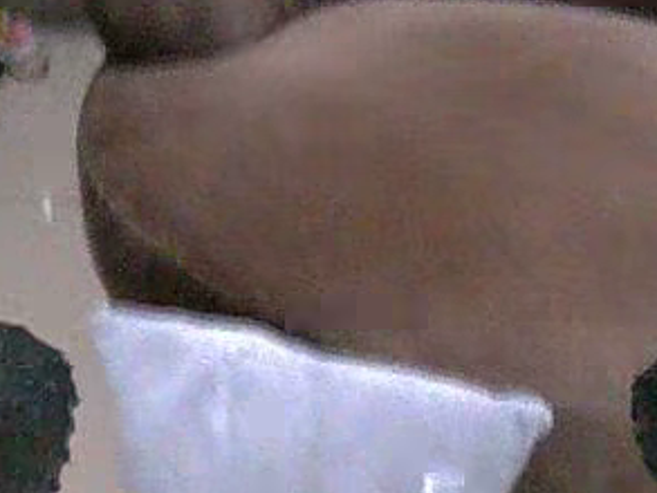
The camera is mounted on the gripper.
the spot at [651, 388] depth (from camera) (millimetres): 103
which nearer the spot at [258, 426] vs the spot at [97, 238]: spot at [258, 426]
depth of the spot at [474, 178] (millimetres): 612
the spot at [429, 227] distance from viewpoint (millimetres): 581
